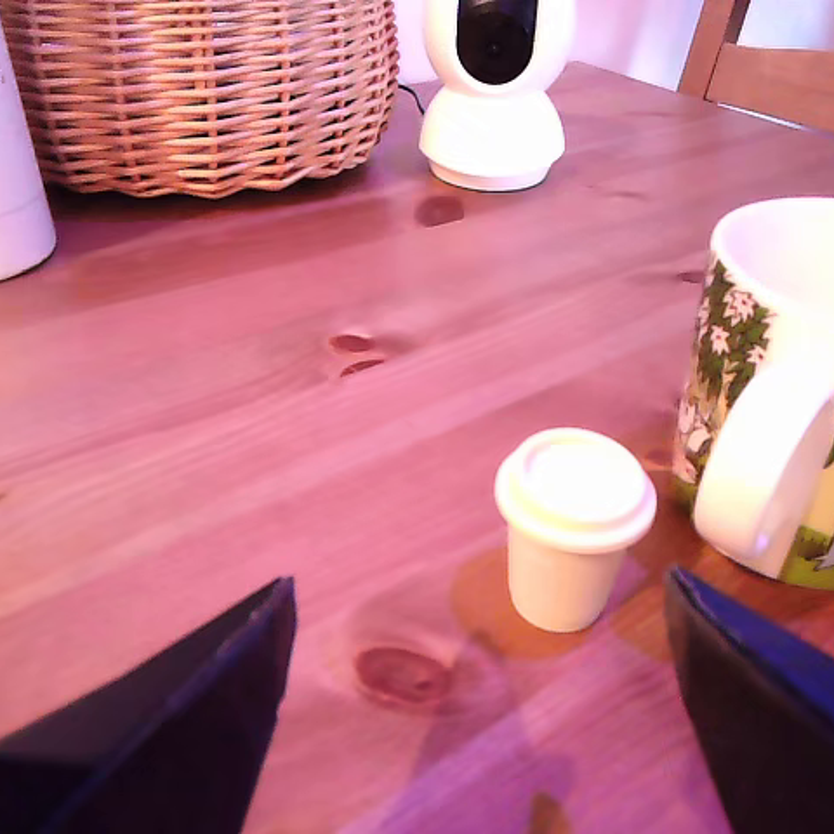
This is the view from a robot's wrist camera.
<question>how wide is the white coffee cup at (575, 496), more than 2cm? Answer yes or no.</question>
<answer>yes</answer>
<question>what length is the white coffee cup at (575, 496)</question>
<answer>around 4.8cm</answer>
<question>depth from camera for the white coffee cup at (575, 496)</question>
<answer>around 17.6cm</answer>
